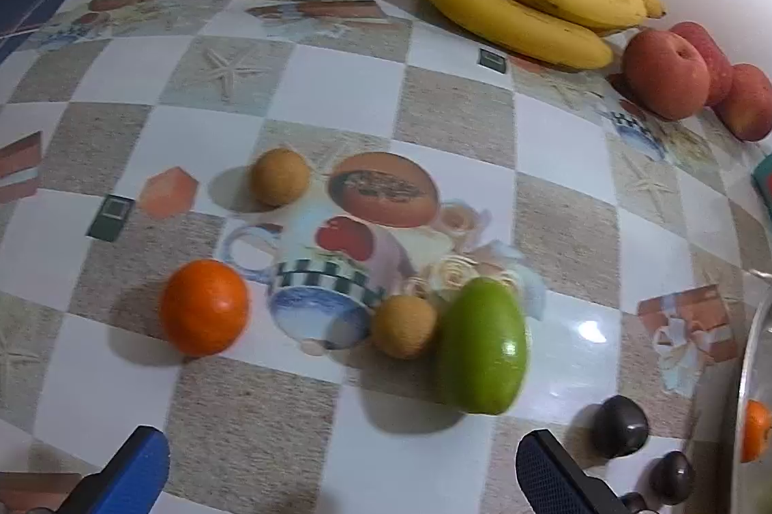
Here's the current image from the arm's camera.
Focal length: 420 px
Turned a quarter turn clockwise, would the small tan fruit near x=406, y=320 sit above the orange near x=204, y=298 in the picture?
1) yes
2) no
2
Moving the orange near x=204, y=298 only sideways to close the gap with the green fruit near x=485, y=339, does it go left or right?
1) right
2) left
1
